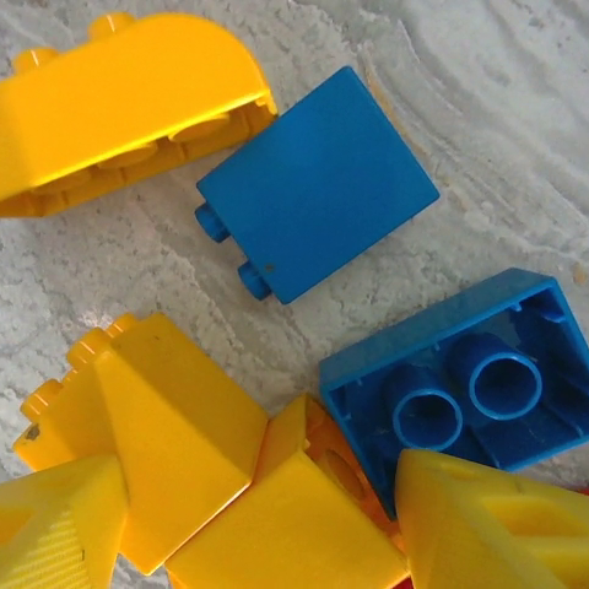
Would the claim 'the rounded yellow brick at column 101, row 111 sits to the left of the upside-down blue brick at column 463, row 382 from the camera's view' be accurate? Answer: yes
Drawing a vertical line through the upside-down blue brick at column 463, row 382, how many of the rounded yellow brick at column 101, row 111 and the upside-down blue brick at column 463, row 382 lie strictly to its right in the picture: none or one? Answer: none
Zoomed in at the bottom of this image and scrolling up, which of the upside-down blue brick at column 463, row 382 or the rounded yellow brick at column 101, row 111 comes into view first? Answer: the upside-down blue brick
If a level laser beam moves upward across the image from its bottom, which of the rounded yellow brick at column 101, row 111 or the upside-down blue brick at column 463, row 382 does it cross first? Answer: the upside-down blue brick
